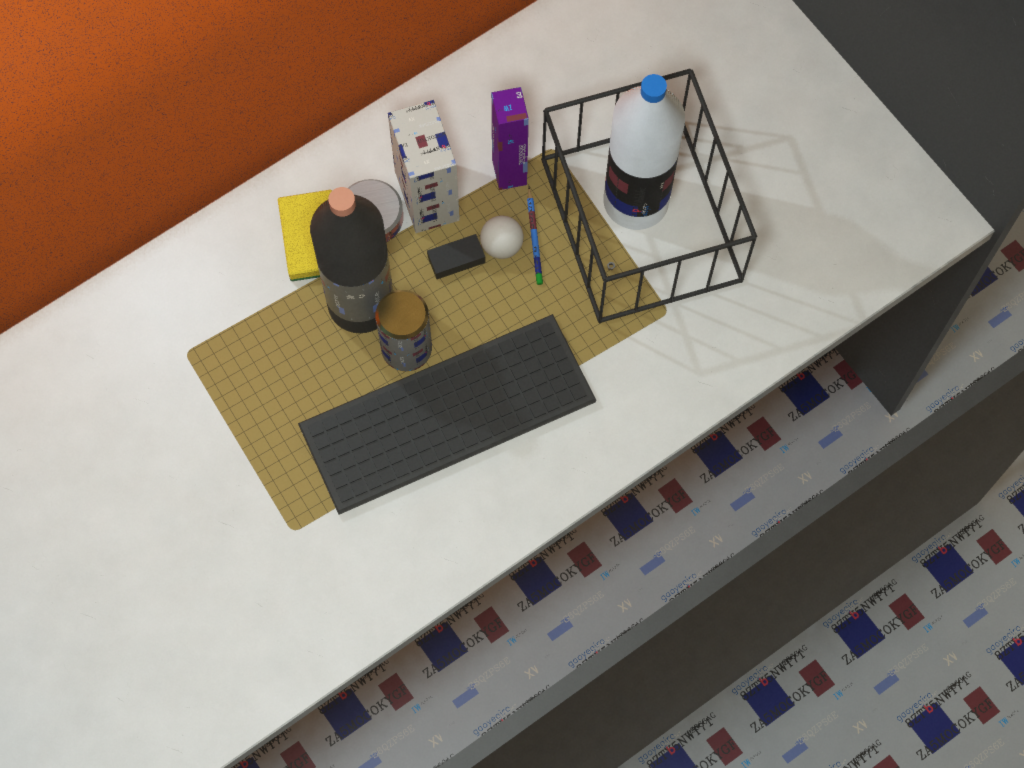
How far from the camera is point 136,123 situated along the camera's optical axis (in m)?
2.58

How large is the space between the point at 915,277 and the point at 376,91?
0.95 meters

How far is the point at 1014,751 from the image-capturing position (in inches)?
116.71

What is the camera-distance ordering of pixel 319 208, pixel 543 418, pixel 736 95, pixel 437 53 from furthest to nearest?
pixel 437 53 > pixel 736 95 > pixel 543 418 > pixel 319 208

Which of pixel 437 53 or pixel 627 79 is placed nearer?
pixel 627 79

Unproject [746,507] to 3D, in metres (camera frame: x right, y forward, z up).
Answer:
(0.391, 3.100, -0.206)

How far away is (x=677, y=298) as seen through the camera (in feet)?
7.96

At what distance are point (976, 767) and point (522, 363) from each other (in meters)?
1.12

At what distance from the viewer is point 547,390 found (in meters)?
2.37

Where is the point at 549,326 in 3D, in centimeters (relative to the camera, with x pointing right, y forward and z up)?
(4.8, 240.0, 7.4)

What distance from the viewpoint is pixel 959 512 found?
9.925 ft

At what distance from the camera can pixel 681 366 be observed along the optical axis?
2.40 meters

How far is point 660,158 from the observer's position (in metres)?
2.28

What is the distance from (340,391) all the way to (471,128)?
16.27 inches

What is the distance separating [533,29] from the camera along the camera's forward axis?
2.57 m

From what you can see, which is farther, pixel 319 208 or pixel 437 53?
pixel 437 53

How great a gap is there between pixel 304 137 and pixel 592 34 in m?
0.57

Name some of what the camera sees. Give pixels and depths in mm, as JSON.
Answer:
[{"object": "bottle", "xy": [643, 154], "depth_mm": 2261}]
